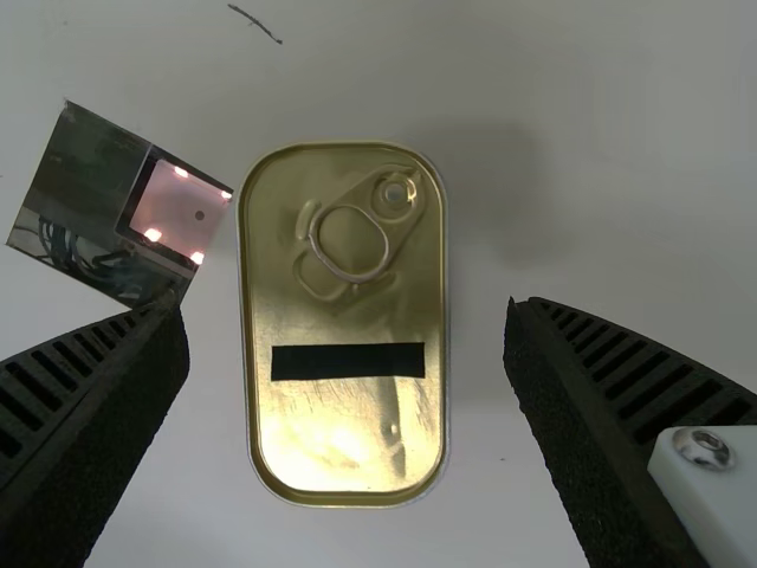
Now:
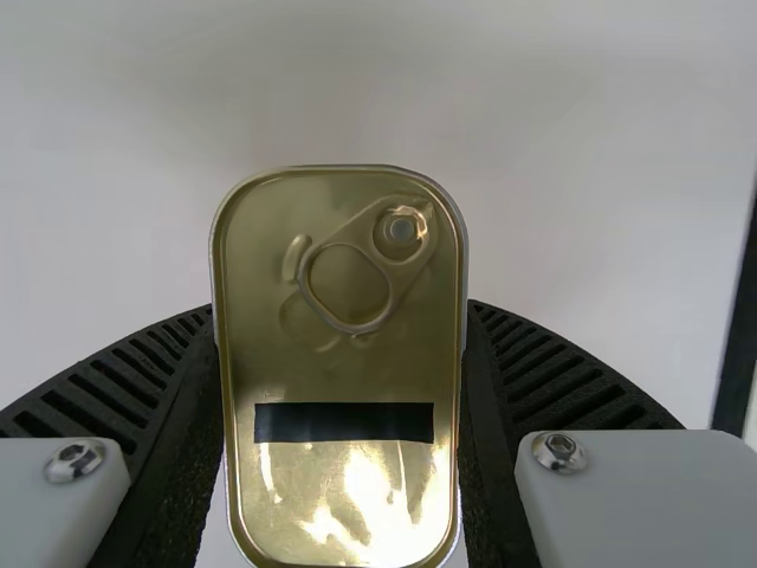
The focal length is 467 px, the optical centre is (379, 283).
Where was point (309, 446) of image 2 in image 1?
moved
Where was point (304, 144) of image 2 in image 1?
[722, 265]
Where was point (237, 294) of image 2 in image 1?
moved
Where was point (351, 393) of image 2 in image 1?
moved
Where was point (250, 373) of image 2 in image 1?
moved
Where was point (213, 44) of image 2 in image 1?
[674, 109]
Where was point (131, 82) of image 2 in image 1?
[558, 113]
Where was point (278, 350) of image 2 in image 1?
moved
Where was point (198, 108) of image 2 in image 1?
[621, 174]
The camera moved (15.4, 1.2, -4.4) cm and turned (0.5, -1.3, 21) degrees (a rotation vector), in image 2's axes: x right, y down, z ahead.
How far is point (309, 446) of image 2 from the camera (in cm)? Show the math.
In image 1: it moved, so can't triangulate
Estimated depth ≈ 10.3 cm
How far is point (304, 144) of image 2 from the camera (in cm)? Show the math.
In image 1: (722, 265)
Lens distortion: small
Corrected for the turn = (722, 265) rotated by (-0.5, 1.3, -21) degrees = (709, 143)
Disparity in x = 709 − 304 = 405 px
Pixels from centre = 709 − 379 = 330 px
Depth = (focal length × move right − pixels from centre × move ahead) / disparity = (467 × 15.4 − 330 × (-4.4)) / 405 = (7191.8 − (-1452)) / 405 = 8643.8 / 405 = 21.3 cm
